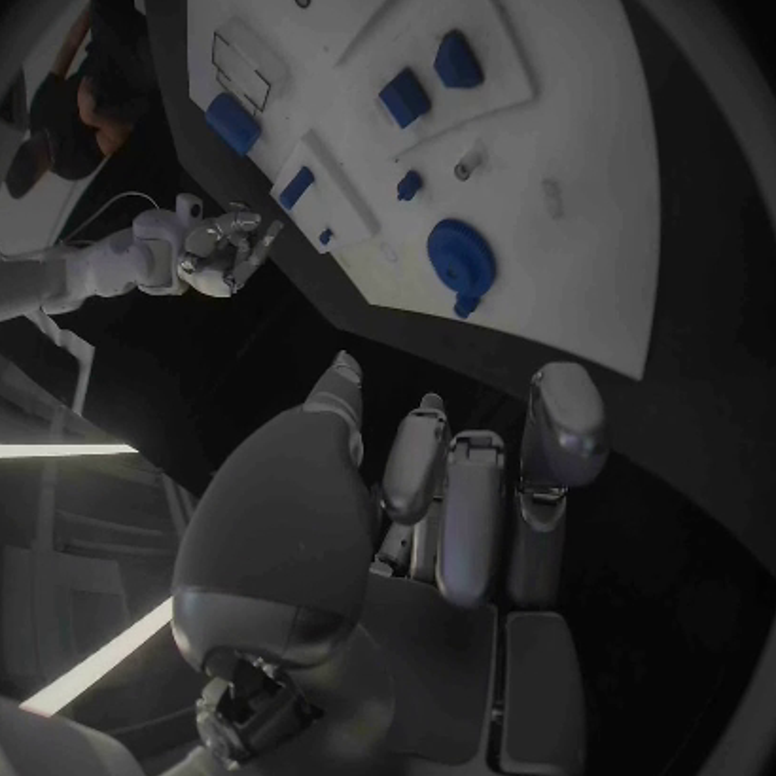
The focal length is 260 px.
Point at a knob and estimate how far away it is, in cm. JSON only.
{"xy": [458, 262], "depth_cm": 17.7}
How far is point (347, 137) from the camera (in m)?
0.160
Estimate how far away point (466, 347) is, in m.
0.325
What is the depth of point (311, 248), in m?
0.431
